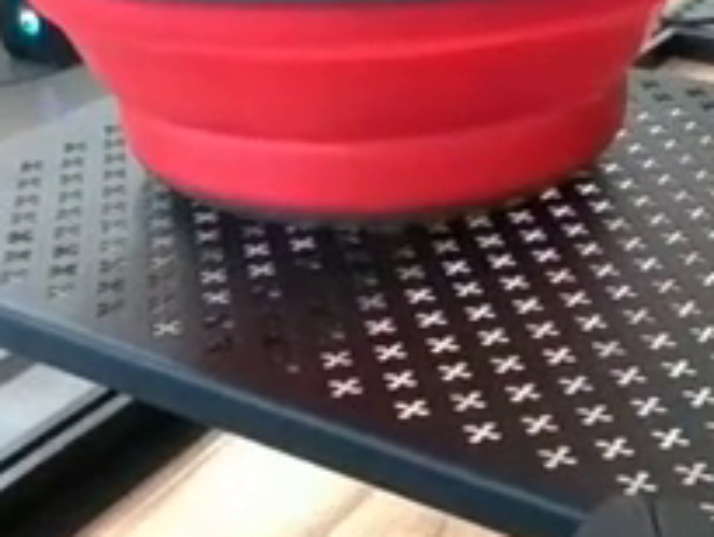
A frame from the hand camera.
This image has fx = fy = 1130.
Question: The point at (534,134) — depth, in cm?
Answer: 26.8 centimeters

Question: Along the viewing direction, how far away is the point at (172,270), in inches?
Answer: 10.9 inches

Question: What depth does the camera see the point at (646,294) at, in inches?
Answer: 9.8 inches

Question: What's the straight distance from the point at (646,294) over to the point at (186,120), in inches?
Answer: 4.4 inches

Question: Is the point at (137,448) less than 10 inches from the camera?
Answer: no

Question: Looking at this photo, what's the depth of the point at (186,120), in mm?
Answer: 273 millimeters

